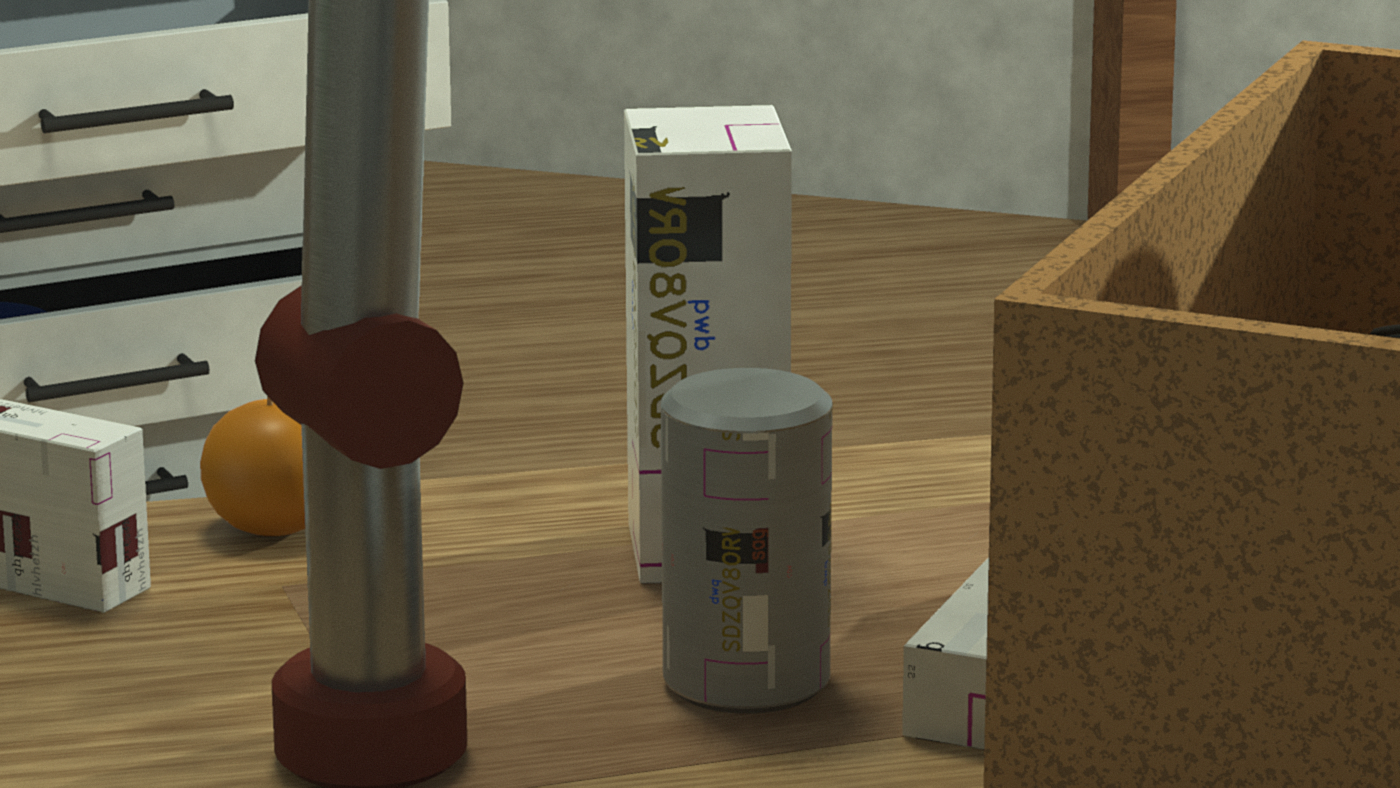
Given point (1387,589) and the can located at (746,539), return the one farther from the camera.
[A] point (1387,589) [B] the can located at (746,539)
B
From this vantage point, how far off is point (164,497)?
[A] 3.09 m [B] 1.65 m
A
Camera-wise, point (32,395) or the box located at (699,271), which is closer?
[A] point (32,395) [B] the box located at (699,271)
B
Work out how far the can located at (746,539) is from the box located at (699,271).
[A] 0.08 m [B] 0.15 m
B
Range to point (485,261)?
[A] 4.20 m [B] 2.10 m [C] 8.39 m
A
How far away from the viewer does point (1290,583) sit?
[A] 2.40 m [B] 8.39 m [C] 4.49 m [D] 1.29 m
D
